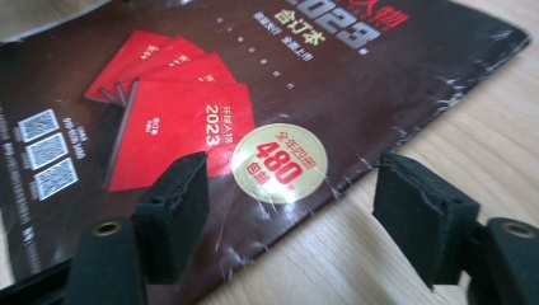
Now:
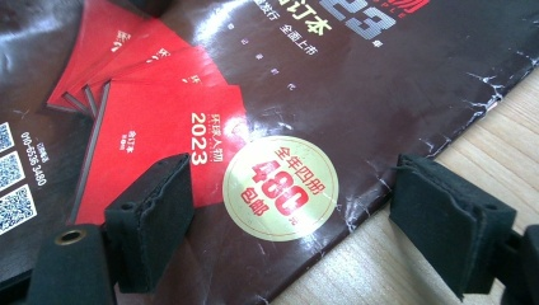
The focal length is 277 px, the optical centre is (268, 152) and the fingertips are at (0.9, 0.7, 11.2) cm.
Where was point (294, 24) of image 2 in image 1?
[293, 36]
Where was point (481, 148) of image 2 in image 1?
[443, 137]
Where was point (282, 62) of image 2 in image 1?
[283, 66]
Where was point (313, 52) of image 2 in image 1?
[309, 58]
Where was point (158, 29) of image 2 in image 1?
[180, 42]
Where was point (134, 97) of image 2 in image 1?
[158, 92]
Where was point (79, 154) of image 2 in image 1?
[111, 135]
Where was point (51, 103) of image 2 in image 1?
[88, 95]
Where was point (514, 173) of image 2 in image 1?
[469, 157]
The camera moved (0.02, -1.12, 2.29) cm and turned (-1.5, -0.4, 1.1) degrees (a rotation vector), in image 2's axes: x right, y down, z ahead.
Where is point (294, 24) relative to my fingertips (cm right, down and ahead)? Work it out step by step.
Same point in image 1: (293, 36)
Lens distortion: small
Without the rotation = (293, 36) rotated by (1.5, 0.4, -1.1) degrees = (293, 27)
Disparity in y = 27 - 24 = 3 px, too small to triangulate
Depth ≈ 15.1 cm
Right of the camera = (x - centre x) * depth / focal length = (294 - 268) * 15.1 / 277 = 1.4 cm
Down from the camera = (y - centre y) * depth / focal length = (24 - 152) * 15.1 / 277 = -7.0 cm
From the fingertips = (right, down, depth) - fingertips = (1.4, -7.0, 15.1) - (0.9, 0.7, 11.2) = (0.5, -7.7, 3.9) cm
Between the fingers? no
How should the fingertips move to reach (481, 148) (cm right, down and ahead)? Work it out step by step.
Same point in image 1: (443, 137)
Lens distortion: small
Without the rotation = (443, 137) rotated by (1.5, 0.4, -1.1) degrees = (446, 126)
Disparity in x = 446 - 481 = -35 px
Pixels from centre = 446 - 268 = 178 px
Depth = (focal length * move right - pixels from centre * move ahead) / disparity = (277 * 0.02 - 178 * 2.29) / (-35) = (5.54 - 407.62) / (-35) = -402.08 / (-35) = 11.5 cm
Right of the camera = (x - centre x) * depth / focal length = (481 - 268) * 11.5 / 277 = 8.8 cm
Down from the camera = (y - centre y) * depth / focal length = (148 - 152) * 11.5 / 277 = -0.2 cm
From the fingertips = (right, down, depth) - fingertips = (8.8, -0.2, 11.5) - (0.9, 0.7, 11.2) = (7.9, -0.9, 0.3) cm
Between the fingers? no
